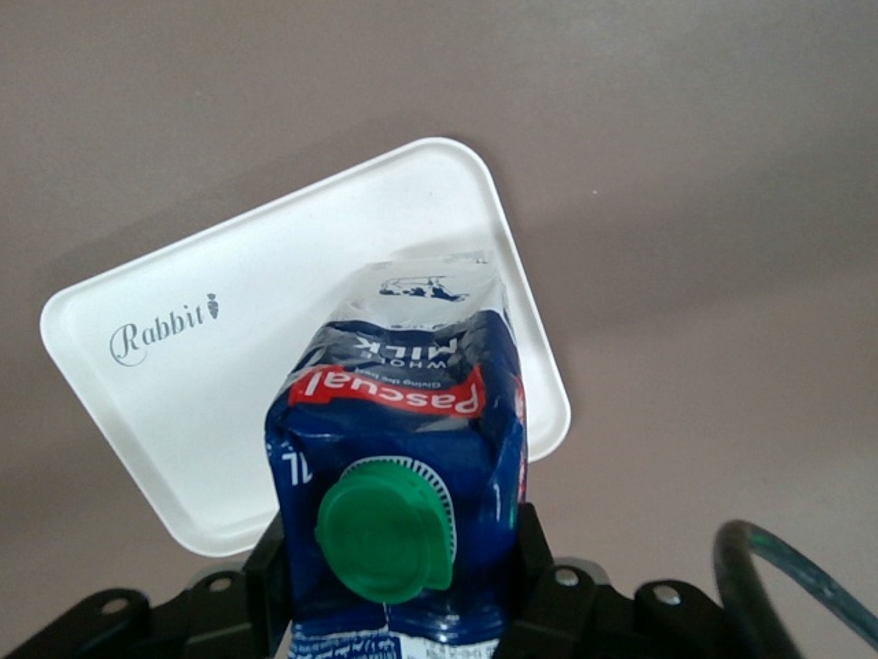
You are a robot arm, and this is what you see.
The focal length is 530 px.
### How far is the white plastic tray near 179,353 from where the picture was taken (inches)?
13.9 inches, roughly.

